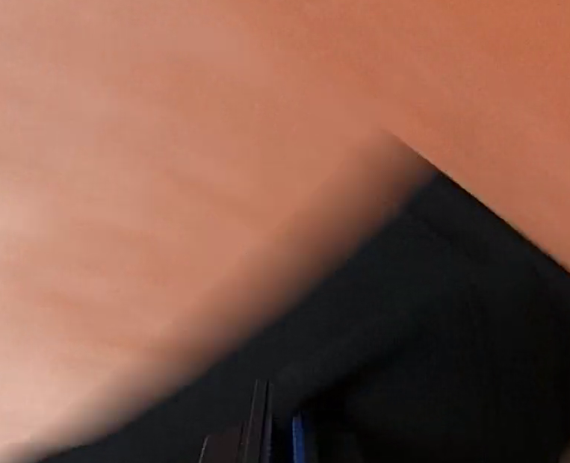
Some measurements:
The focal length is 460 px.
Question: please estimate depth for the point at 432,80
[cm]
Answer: 17.9

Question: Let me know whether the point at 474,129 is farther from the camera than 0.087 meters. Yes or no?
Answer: Yes

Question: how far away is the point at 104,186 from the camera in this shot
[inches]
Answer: 9.4

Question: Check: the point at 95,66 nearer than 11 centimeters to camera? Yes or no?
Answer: No

